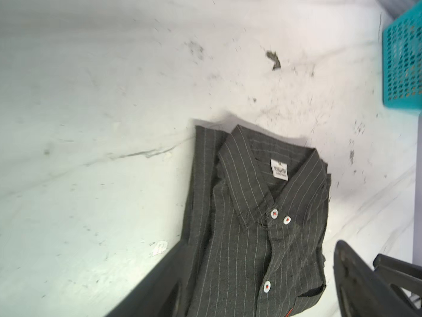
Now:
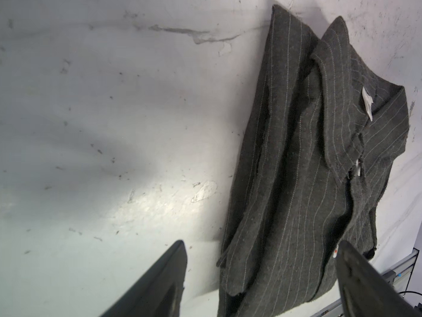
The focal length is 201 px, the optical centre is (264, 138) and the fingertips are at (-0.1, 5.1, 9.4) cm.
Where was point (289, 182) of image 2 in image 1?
[212, 233]
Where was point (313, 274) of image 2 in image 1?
[248, 307]
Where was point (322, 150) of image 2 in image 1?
[233, 208]
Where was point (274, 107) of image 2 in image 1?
[196, 187]
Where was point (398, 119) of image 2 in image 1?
[314, 173]
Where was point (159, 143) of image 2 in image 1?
[125, 219]
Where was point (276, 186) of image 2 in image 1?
[205, 238]
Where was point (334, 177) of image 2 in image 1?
[255, 226]
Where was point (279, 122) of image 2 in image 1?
[199, 196]
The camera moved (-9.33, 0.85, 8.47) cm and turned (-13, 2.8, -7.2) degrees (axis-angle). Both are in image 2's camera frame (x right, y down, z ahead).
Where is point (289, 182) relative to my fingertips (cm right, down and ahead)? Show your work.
Same point in image 1: (212, 233)
Lens distortion: small
Without the rotation = (212, 233) rotated by (13, -2.8, 7.2) degrees = (197, 176)
Disparity in x = 197 - 289 = -92 px
Pixels from centre = 197 - 264 = -67 px
Depth = (focal length * move right - pixels from centre * move ahead) / disparity = (201 * (-9.33) - (-67) * 8.47) / (-92) = (-1875.33 - (-567.49)) / (-92) = -1307.84 / (-92) = 14.2 cm
Right of the camera ≈ 1.8 cm
Down from the camera ≈ 2.9 cm
From the fingertips = (right, down, depth) - fingertips = (1.8, 2.9, 14.2) - (-0.1, 5.1, 9.4) = (1.9, -2.2, 4.8) cm
Would the fingertips close on that exact spot? no
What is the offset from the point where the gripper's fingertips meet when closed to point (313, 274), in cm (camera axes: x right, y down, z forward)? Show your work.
Same point in image 1: (248, 307)
Lens distortion: small
Without the rotation = (248, 307) rotated by (13, -2.8, 7.2) degrees = (225, 238)
Disparity in x = 225 - 313 = -88 px
Pixels from centre = 225 - 264 = -39 px
Depth = (focal length * move right - pixels from centre * move ahead) / disparity = (201 * (-9.33) - (-39) * 8.47) / (-88) = (-1875.33 - (-330.33)) / (-88) = -1545 / (-88) = 17.6 cm
Right of the camera ≈ 4.3 cm
Down from the camera ≈ 11.1 cm
From the fingertips = (right, down, depth) - fingertips = (4.3, 11.1, 17.6) - (-0.1, 5.1, 9.4) = (4.4, 6.0, 8.2) cm
Would the fingertips close on that exact spot? no
